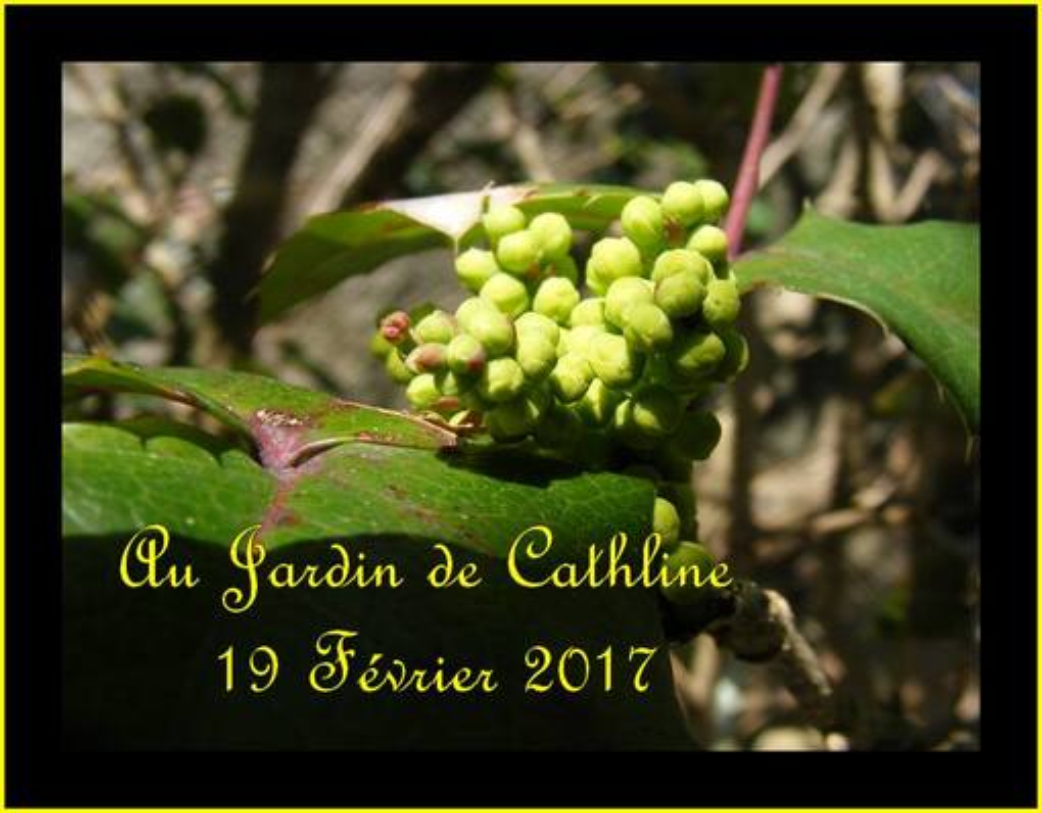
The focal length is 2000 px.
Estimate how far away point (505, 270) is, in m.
0.193
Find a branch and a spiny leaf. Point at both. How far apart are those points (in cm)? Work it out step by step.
Branch: pixel (262, 193), depth ≈ 36.1 cm
Spiny leaf: pixel (413, 233), depth ≈ 21.9 cm
Difference across the image ≈ 4.0 cm
Depth difference = 36.1 − 21.9 = 14.2 cm
Straight-line distance = √(difference across the image² + depth difference²) = √(4.0² + 14.2²) = 14.8 cm
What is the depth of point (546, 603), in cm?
17.1
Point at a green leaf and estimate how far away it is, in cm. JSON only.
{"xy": [301, 523], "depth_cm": 17.0}
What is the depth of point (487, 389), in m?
0.176
